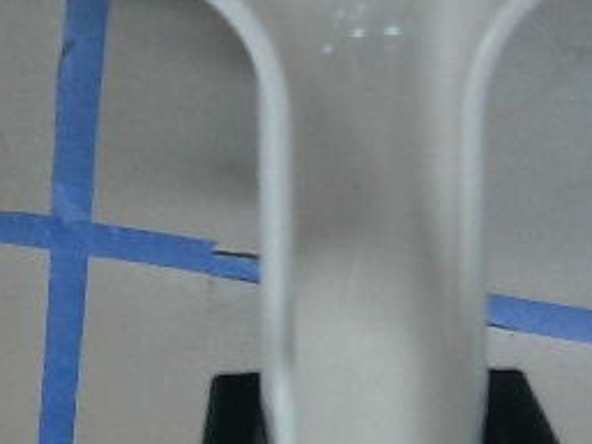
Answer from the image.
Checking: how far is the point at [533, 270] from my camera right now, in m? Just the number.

0.269

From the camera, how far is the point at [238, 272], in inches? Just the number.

10.7

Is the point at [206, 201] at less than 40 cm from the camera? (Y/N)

Y.

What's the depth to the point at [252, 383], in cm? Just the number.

14.8

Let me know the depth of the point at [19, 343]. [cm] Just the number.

28.1

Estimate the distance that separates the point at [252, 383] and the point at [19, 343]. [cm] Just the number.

14.9

